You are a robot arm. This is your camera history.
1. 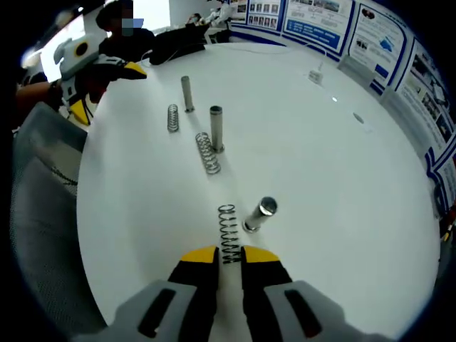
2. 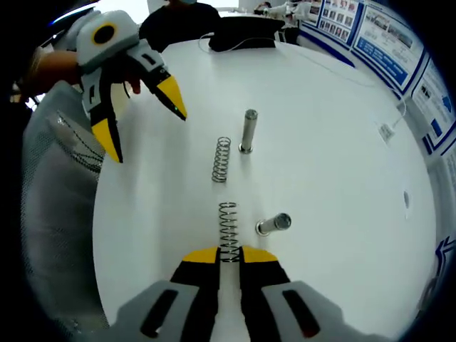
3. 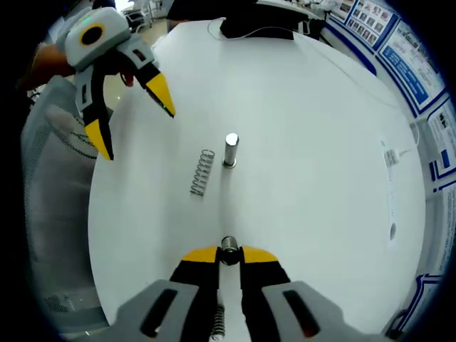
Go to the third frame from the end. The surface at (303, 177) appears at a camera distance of 0.163 metres.
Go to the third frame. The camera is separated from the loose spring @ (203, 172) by 0.176 metres.
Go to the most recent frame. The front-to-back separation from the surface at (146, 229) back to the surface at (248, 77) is 0.070 metres.
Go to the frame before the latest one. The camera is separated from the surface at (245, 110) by 0.211 metres.
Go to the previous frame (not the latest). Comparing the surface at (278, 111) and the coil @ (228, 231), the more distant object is the surface at (278, 111).
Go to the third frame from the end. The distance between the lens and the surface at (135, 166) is 0.160 metres.
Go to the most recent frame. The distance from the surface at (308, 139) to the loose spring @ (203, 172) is 0.157 metres.
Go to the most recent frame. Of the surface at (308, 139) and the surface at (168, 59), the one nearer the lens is the surface at (308, 139).
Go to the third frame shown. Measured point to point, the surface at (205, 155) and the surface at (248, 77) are 0.168 metres apart.
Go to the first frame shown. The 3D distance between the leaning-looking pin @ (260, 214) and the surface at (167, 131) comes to 0.171 metres.
